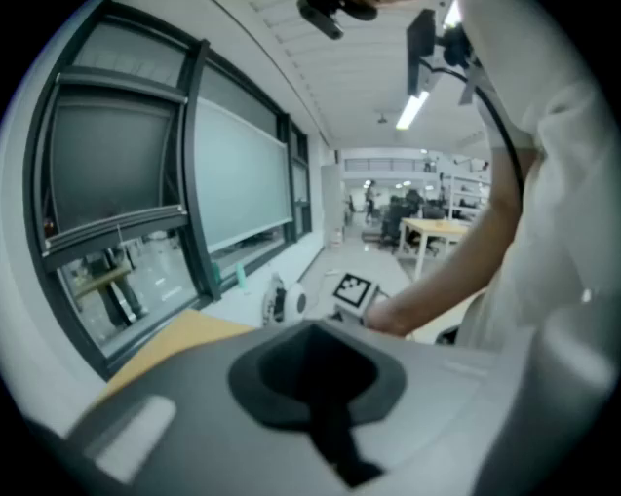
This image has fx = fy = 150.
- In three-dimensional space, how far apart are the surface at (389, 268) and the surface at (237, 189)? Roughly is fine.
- about 2.2 m
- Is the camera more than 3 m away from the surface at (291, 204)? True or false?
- false
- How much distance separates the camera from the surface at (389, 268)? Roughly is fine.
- about 2.0 m
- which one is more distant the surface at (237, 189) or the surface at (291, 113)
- the surface at (291, 113)
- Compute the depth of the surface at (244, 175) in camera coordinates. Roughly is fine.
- about 1.3 m
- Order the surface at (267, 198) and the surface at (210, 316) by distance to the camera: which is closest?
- the surface at (210, 316)
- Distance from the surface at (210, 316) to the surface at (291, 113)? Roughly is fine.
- about 2.7 m
